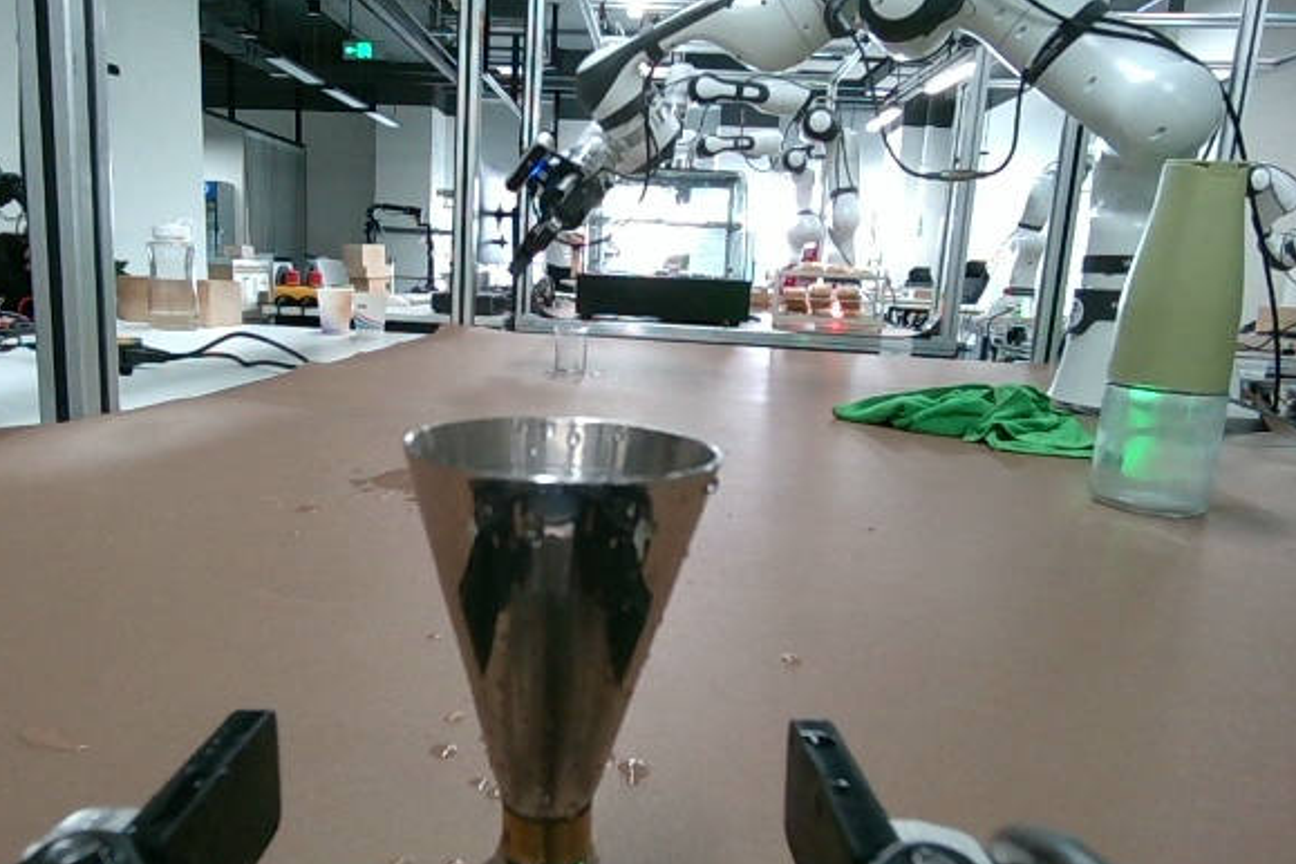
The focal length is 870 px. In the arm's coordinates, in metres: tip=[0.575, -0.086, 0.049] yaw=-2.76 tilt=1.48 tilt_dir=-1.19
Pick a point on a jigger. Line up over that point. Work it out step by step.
Jigger: pixel (562, 583)
Going straight down, the gripper lands at: (533, 848)
Error right in the picture ≈ 0.006 m
Error up in the picture ≈ -0.021 m (as if seen from straight overhead; perspective puts the point's pixel above the landing spot)
Picture right, in the arm's axes = (cos(yaw), sin(yaw)) = (cos(-2.76), sin(-2.76)) = (-0.928, -0.372)
Picture up, in the arm's axes = (-sin(yaw), cos(yaw)) = (0.372, -0.928)
Move = error right × picture right + error up × picture up = 0.006 × (-0.928, -0.372) + (-0.021) × (0.372, -0.928) = (-0.013, 0.017) m
Goal = tip + move = (0.575, -0.086) + (-0.013, 0.017) = (0.562, -0.069) m
Length of the move = √((-0.013)² + 0.017²) = 0.021 m
Lined up to begin with (within 0.02 m)? 0.021 ≥ 0.02, so no
